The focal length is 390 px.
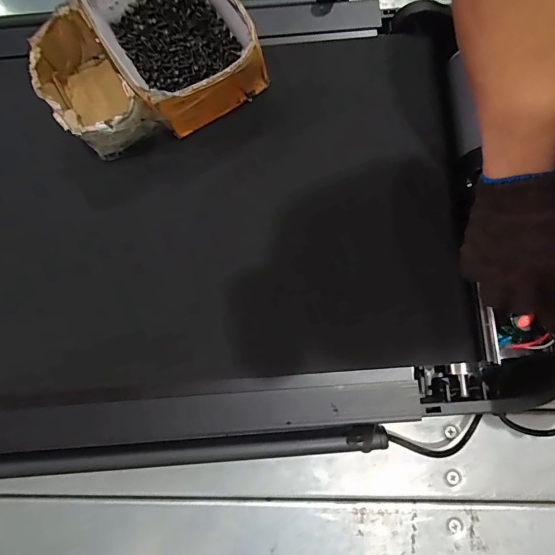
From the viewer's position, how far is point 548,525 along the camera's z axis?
0.422 meters

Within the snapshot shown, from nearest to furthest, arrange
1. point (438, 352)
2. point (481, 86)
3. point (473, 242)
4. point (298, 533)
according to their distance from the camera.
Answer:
1. point (481, 86)
2. point (473, 242)
3. point (438, 352)
4. point (298, 533)

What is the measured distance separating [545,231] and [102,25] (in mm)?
532

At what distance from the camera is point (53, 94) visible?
0.446 meters

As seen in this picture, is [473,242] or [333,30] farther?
[333,30]

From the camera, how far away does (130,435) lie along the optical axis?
443 mm

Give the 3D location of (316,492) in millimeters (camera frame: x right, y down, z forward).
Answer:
(49, 247, 465)

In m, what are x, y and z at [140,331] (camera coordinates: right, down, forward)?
(-0.155, 0.060, 0.491)

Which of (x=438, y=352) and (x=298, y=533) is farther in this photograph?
(x=298, y=533)

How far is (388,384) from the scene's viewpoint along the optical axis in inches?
15.73

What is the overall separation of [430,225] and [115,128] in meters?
0.378

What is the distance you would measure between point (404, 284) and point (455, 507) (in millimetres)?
267

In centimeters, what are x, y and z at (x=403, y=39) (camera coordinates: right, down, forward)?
(15.4, -28.9, 44.2)

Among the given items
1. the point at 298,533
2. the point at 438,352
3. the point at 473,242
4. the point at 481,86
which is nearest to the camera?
the point at 481,86

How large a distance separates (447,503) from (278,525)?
19.6 cm

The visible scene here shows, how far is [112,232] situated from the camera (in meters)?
0.476

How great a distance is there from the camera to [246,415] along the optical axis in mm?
416

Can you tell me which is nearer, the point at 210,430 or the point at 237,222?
the point at 210,430

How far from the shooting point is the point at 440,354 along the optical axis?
391mm

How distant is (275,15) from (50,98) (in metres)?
0.279

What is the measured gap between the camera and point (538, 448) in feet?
1.423

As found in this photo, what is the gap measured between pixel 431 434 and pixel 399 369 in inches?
4.81

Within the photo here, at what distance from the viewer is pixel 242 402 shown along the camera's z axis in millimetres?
418
